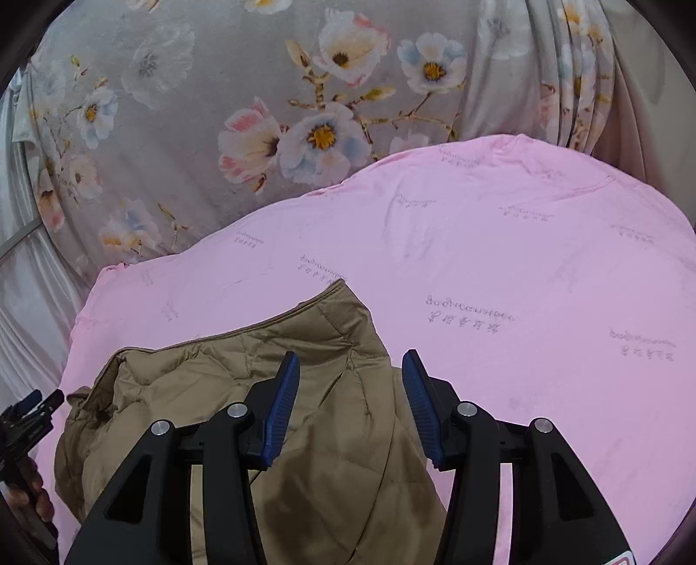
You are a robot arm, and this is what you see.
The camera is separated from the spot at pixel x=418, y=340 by 26 centimetres.
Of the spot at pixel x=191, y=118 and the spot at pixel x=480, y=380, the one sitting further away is the spot at pixel x=191, y=118.
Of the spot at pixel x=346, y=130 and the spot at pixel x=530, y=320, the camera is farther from the spot at pixel x=346, y=130.
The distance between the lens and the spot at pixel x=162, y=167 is 50 centimetres.
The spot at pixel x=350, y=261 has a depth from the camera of 39 centimetres.
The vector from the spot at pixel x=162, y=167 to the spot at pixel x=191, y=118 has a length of 15 centimetres.
